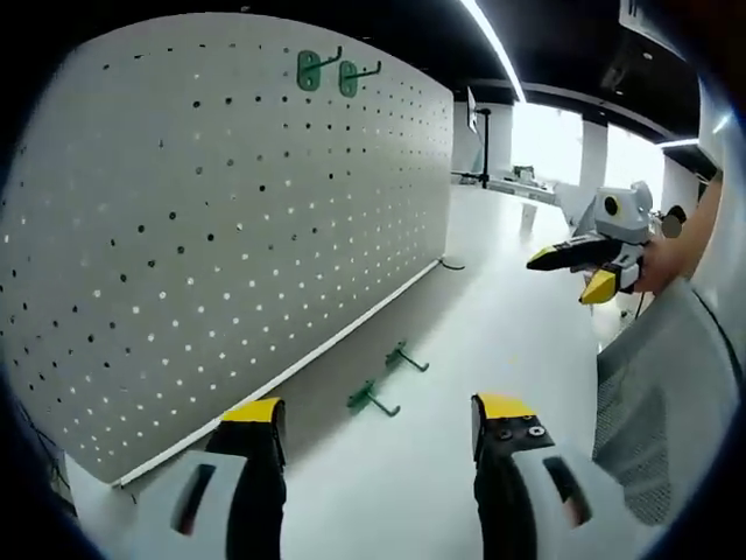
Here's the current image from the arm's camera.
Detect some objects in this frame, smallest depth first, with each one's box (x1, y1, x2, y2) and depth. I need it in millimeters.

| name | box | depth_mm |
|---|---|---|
| green pegboard hook | [339, 61, 382, 98] | 187 |
| green pegboard hook | [347, 380, 401, 418] | 237 |
| green pegboard hook | [386, 341, 429, 372] | 288 |

